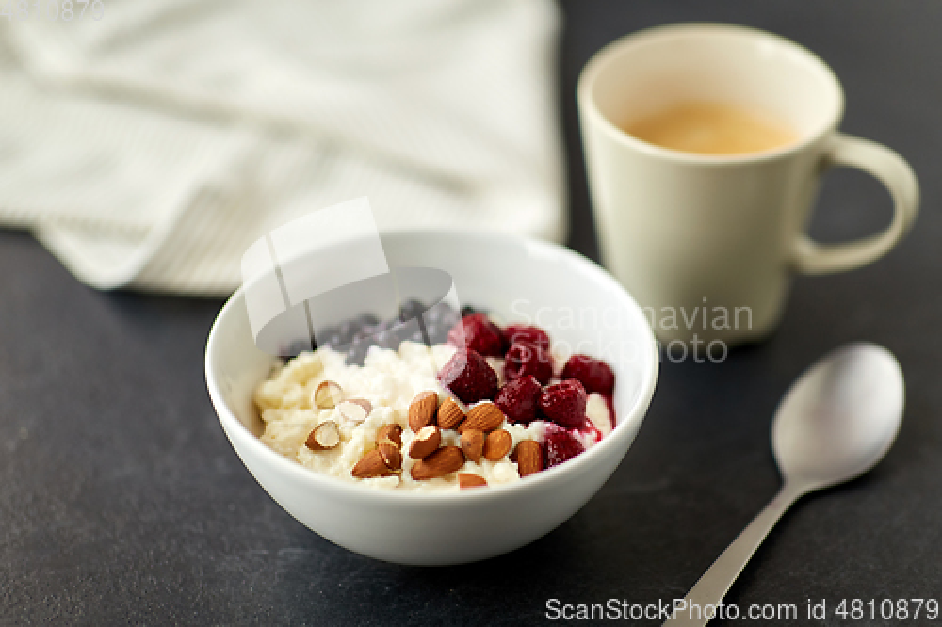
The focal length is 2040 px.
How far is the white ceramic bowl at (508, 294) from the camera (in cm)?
67.6
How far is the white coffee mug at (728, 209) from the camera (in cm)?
78.5
